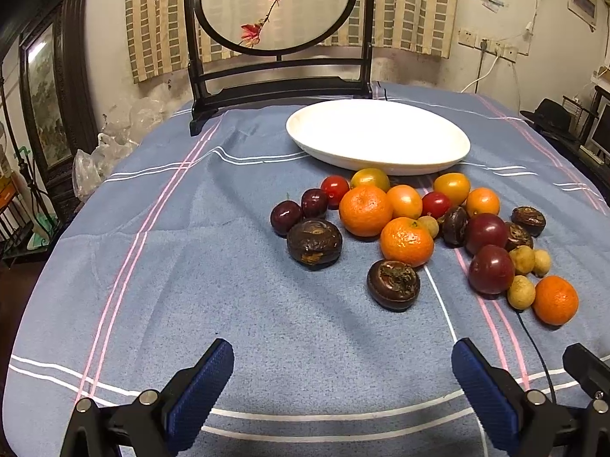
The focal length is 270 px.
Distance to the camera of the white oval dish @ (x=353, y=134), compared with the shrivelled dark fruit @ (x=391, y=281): farther.
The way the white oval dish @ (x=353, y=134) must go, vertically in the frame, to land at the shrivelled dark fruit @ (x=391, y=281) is down.
